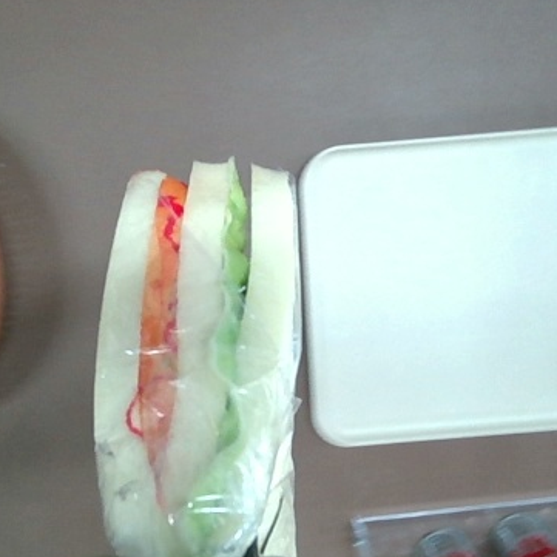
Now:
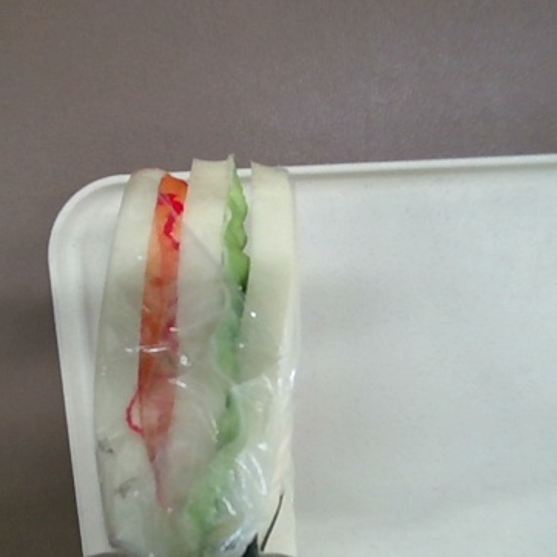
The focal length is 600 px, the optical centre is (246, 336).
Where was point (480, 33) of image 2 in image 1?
[515, 66]
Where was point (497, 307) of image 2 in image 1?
[524, 203]
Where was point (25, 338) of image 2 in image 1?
hidden
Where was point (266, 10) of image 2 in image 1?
[411, 57]
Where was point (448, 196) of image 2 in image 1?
[500, 148]
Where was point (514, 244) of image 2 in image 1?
[532, 171]
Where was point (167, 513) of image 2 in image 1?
moved
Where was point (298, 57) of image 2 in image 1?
[427, 80]
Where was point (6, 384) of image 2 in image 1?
hidden
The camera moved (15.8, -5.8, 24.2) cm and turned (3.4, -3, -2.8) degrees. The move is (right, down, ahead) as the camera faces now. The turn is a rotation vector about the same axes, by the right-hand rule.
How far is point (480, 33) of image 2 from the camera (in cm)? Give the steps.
In image 1: (515, 66)
Lens distortion: small
Without the rotation = (515, 66) rotated by (-3.4, 3, 2.8) degrees = (559, 116)
Shift in y = 116 - 33 = 83 px
Pixels from centre = 116 - 336 = -220 px
Depth = (focal length · move down - pixels from centre · move ahead) / shift = (600 · (-5.8) - (-220) · 24.2) / 83 = (-3480 - (-5324)) / 83 = 1844 / 83 = 22.2 cm
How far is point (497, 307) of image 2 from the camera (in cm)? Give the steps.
In image 1: (524, 203)
Lens distortion: small
Without the rotation = (524, 203) rotated by (-3.4, 3, 2.8) degrees = (565, 252)
Shift in x = 565 - 497 = 68 px
Pixels from centre = 565 - 246 = 319 px
Depth = (focal length · move right - pixels from centre · move ahead) / shift = (600 · 15.8 - 319 · 24.2) / 68 = (9480 - 7719.8) / 68 = 1760.2 / 68 = 25.9 cm
